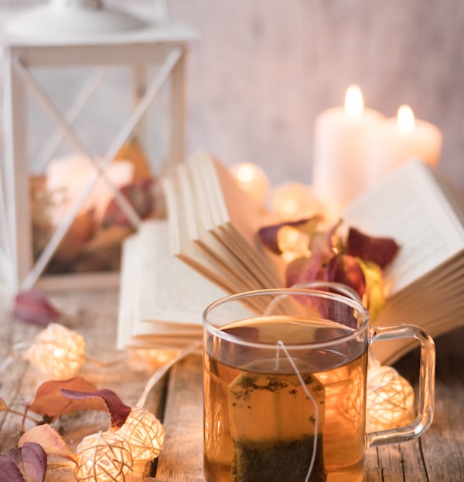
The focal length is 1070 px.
**Question:** How far does the camera sit from the tea bag in mug near (276,423)? (Unit: millimetres) A rough figure will do.
**Answer:** Approximately 495mm.

**Question:** Would you say the clear glass mug near (296,387) is behind the lit candle near (342,151), depth-wise, from the camera's view? Answer yes or no.
**Answer:** No.

**Question:** Tell me how far into the scene the mug handle near (423,385) sits, measured from the camera. (Unit: millimetres) A rough figure will do.
**Answer:** Approximately 541mm.

**Question:** How much more remote from the camera is the point at (169,97) than the point at (349,391)? (Unit: millimetres) A rough figure will do.
**Answer:** Approximately 311mm.

**Question:** How far from the camera would you say the book page near (159,292) is? (Unit: millimetres) A rough figure will do.
**Answer:** Approximately 685mm.

**Question:** Depth of the glass rim of mug near (288,292) from the viewer? (Unit: millimetres) A rough figure will do.
**Answer:** Approximately 531mm.

